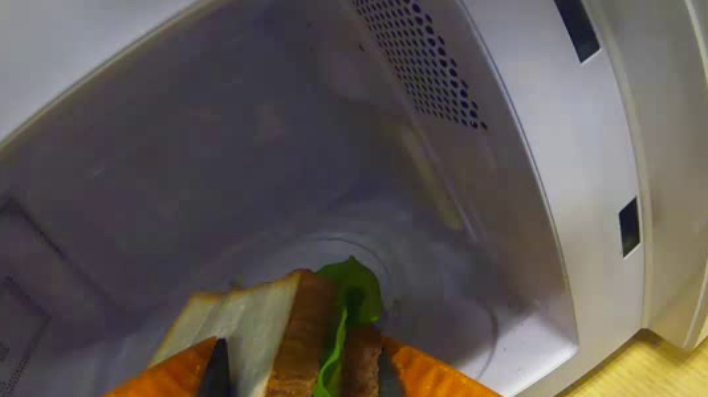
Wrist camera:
**For this image, determine the depth of point x=552, y=273. Tell me briefly.**
Depth: 12.6 centimeters.

**which one is more distant point x=314, y=389 or point x=516, y=64
Tell me briefly.**
That's point x=314, y=389.

**From this vantage point, how far off is point x=365, y=368? Tell me briefly.**
Roughly 12.6 centimeters.

**distance from point x=572, y=215 to point x=365, y=368? Tell me briefly.**
That's roughly 8.1 centimeters.

**What's the z-distance of point x=572, y=215 from the camera? Tell me briefly.**
Maybe 10.7 centimeters.

**Looking at this photo, what's the depth of point x=550, y=69? Tell me briefly.**
The depth is 8.7 centimeters.

**Point x=584, y=356 is how far from the camera? Tell me briefly.**
14.2 centimeters, roughly.

